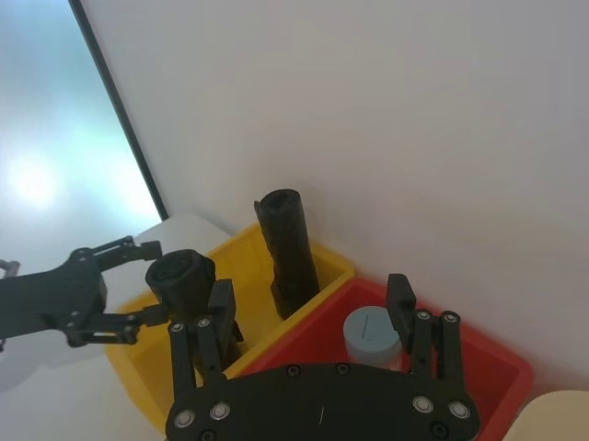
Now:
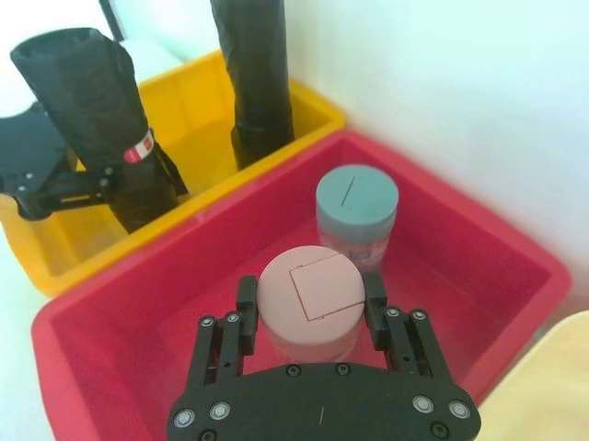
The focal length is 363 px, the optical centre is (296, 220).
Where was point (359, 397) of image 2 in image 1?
on the gripper
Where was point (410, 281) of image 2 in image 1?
hidden
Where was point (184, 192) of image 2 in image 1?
[241, 340]
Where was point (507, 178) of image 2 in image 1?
[473, 303]
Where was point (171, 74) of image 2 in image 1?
[222, 249]
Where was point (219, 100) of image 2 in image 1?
[256, 260]
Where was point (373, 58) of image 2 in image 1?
[366, 230]
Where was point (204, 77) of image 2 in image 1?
[244, 246]
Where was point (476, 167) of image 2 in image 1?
[451, 297]
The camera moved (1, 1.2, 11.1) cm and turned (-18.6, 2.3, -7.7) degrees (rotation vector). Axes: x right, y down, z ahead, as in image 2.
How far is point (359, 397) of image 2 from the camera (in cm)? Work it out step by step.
In image 1: it moves with the camera, so can't triangulate
Depth by eye ≈ 10.1 cm
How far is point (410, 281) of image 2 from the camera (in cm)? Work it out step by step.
In image 1: hidden, so can't triangulate
Depth by eye ≈ 26.5 cm
